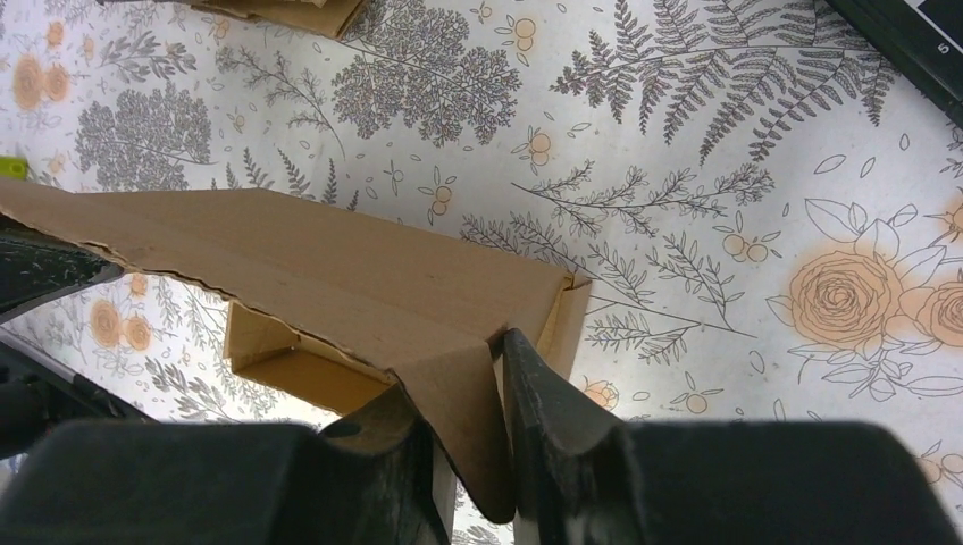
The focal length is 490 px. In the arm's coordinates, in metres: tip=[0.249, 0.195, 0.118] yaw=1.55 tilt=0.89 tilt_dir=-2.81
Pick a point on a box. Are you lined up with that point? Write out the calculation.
Box: at (376, 303)
Going straight down, the gripper lands at: (560, 307)
Error right in the image ≈ -0.024 m
Error up in the image ≈ 0.011 m
Image right, in the arm's axes = (cos(yaw), sin(yaw)) = (cos(1.55), sin(1.55)) = (0.021, 1.000)
Image up, in the arm's axes = (-sin(yaw), cos(yaw)) = (-1.000, 0.021)
Move = error right × image right + error up × image up = -0.024 × (0.021, 1.000) + 0.011 × (-1.000, 0.021) = (-0.012, -0.024) m
Target = tip + move = (0.249, 0.195) + (-0.012, -0.024) = (0.237, 0.171) m
Distance to move = √((-0.012)² + (-0.024)²) = 0.027 m
Lined up (within 0.02 m)? 0.027 ≥ 0.02, so no
